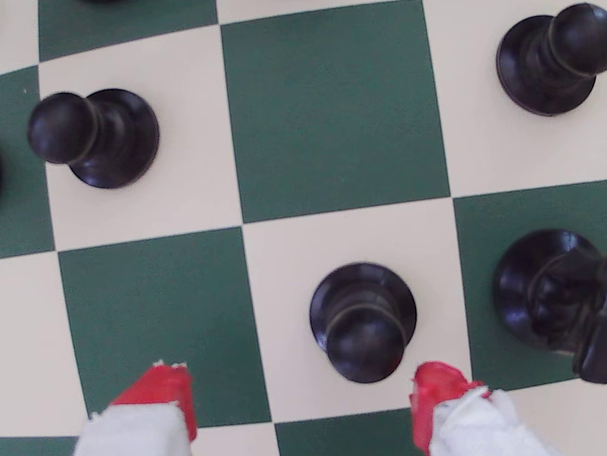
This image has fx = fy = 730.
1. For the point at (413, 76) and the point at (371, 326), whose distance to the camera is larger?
point at (413, 76)
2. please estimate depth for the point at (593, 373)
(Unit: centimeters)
9.1
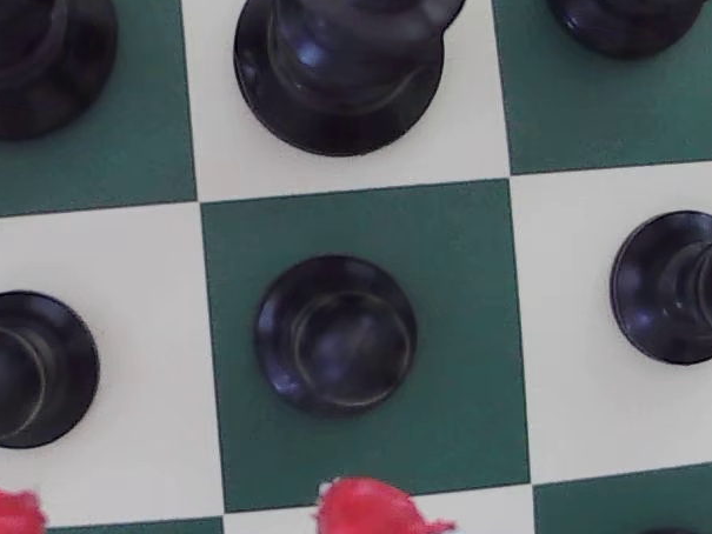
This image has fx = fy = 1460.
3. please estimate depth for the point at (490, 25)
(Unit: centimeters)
17.6
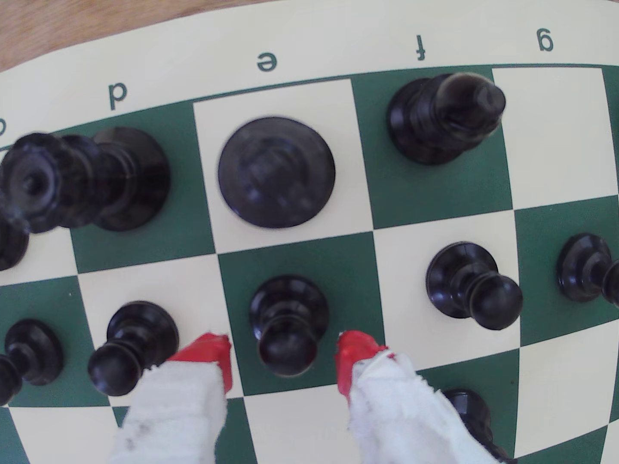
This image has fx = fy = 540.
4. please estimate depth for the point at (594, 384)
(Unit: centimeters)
13.4
